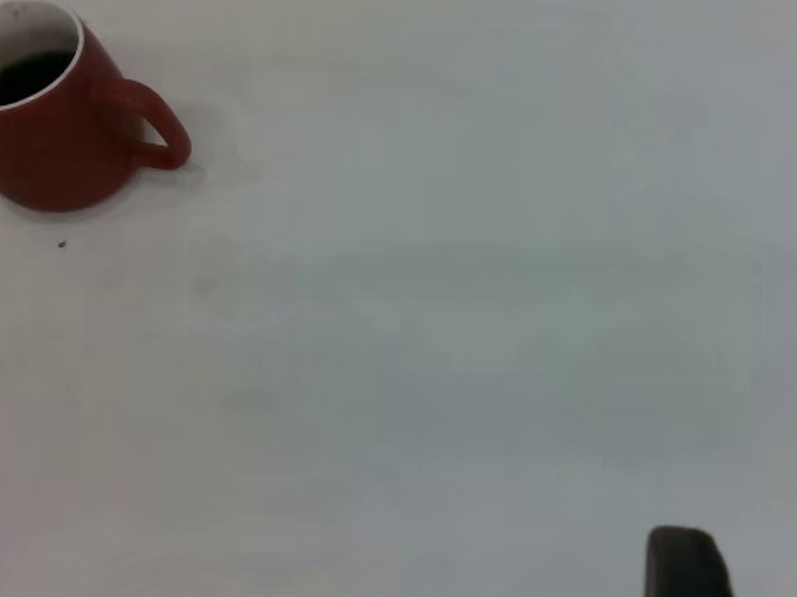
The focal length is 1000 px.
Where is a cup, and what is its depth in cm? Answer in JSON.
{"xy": [43, 149], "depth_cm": 53.4}
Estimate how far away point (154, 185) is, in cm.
58.9
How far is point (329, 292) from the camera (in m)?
0.552
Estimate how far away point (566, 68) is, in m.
0.635
